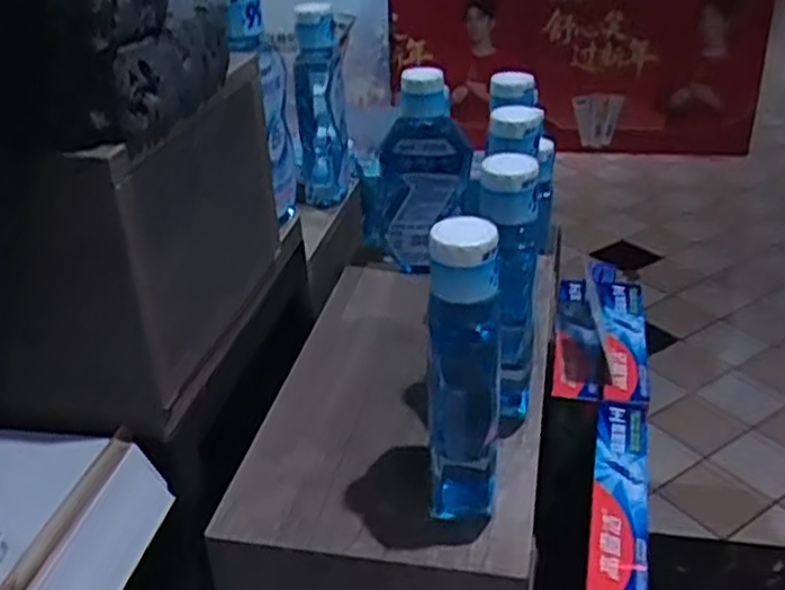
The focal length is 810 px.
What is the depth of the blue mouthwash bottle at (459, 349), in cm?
47.0
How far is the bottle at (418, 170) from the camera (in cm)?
75.4
